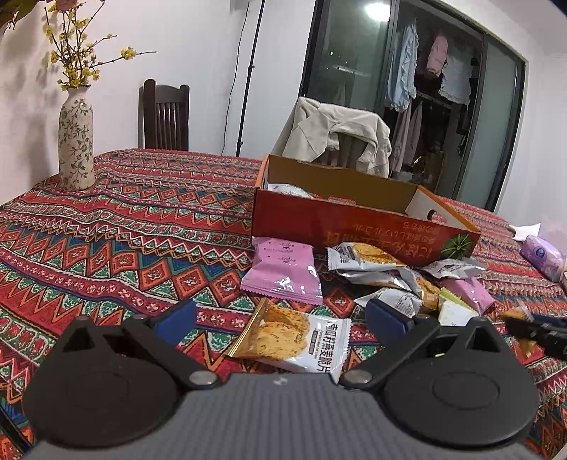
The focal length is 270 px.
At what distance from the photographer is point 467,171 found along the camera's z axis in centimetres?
210.8

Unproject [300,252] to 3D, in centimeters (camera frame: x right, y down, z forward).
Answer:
(2.0, 1.7, 28.0)

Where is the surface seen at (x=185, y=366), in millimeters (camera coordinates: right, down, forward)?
(-26, 36, 63)

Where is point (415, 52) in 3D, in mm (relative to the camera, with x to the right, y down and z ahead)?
(1395, -1906, 1999)

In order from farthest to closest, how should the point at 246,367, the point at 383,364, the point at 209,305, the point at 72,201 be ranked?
1. the point at 72,201
2. the point at 209,305
3. the point at 246,367
4. the point at 383,364

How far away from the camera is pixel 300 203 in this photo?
290 millimetres

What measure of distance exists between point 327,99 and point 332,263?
204.8 centimetres

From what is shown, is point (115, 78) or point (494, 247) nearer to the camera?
point (494, 247)

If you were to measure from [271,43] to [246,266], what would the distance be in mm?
1878

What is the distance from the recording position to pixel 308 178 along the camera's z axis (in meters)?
0.503

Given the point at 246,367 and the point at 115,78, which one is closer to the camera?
the point at 246,367

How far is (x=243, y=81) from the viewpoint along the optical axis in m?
1.596

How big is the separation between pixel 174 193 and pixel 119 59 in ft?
1.725

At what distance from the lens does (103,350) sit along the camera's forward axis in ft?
0.201

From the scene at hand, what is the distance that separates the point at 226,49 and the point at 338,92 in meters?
0.977

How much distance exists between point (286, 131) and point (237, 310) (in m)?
1.166

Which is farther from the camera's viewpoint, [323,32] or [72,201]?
[323,32]

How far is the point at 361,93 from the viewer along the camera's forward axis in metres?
1.896

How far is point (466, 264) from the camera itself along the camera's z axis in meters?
0.281

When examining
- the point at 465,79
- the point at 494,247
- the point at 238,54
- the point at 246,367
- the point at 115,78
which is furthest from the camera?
the point at 465,79

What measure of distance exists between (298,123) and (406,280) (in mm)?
1089

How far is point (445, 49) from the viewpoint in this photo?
1871 mm

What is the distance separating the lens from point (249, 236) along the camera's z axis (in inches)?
13.16
